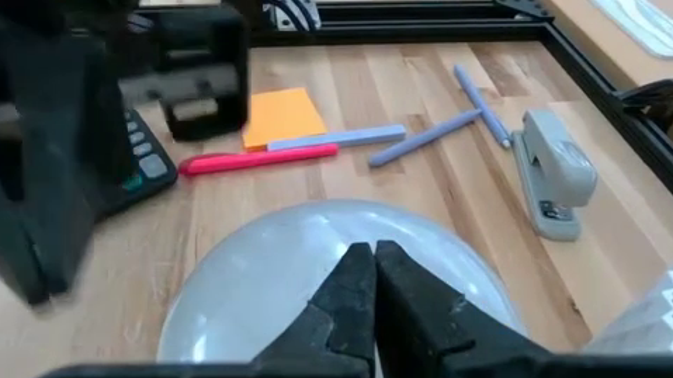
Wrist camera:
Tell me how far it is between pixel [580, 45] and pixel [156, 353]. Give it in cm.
Approximately 46.6 centimeters
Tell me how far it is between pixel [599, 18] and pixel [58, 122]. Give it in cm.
Approximately 51.8 centimeters
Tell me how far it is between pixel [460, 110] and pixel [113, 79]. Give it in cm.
Approximately 28.6 centimeters
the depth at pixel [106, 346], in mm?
Approximately 242 millimeters
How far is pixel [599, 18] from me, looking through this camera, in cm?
Approximately 47.4 centimeters
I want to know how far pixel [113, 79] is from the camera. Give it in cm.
Approximately 15.5 centimeters
